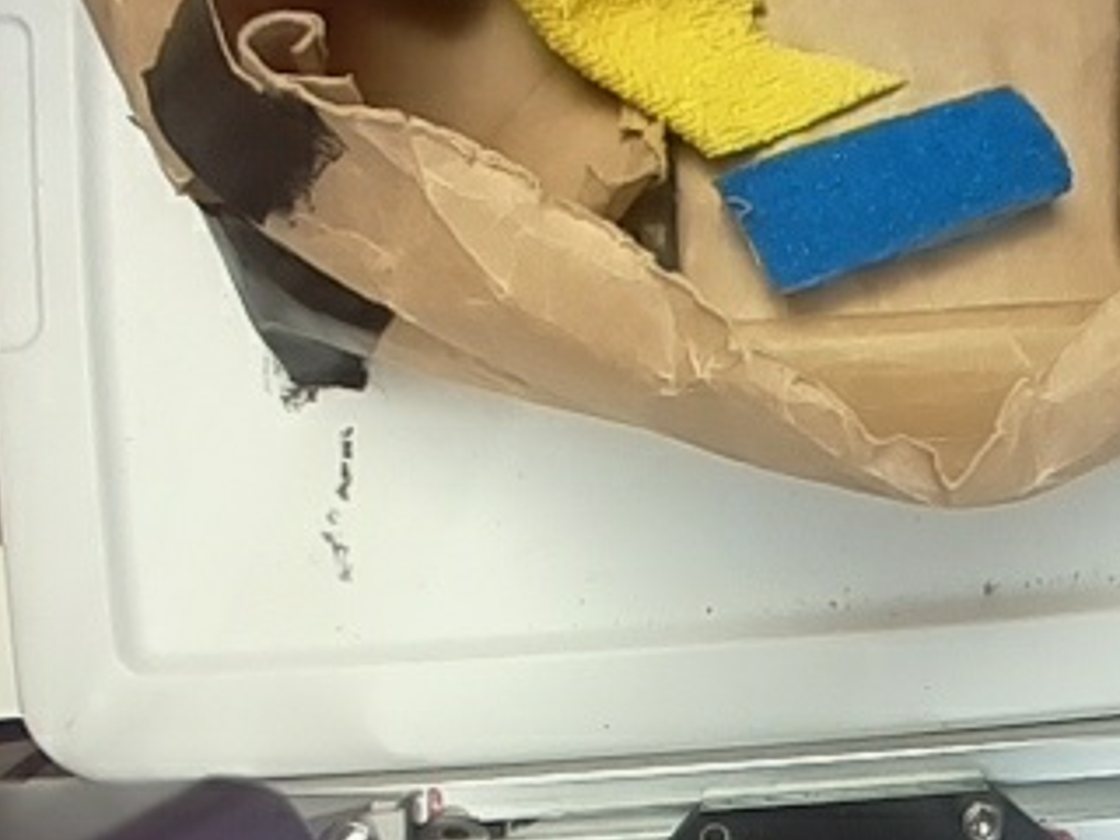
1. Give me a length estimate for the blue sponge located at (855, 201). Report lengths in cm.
6.9
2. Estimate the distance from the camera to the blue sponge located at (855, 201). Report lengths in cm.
24.5
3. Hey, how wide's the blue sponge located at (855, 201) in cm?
2.8
